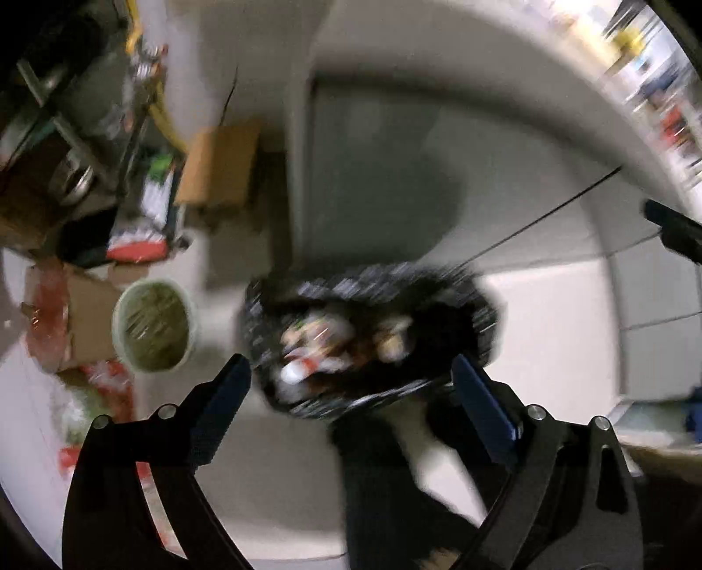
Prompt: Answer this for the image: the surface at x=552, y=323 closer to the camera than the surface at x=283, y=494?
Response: no

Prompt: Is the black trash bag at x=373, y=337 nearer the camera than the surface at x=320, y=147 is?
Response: no

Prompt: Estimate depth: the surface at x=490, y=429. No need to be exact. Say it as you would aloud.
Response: seventy-two millimetres

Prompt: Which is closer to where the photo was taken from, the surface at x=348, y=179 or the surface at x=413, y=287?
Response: the surface at x=348, y=179

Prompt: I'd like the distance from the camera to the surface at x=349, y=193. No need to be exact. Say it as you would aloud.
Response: two hundred forty-two millimetres

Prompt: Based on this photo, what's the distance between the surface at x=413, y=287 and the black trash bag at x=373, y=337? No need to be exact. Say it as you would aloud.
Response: two hundred ninety-nine millimetres

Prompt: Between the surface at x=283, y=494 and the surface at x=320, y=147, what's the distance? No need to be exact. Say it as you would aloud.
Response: nine hundred eleven millimetres

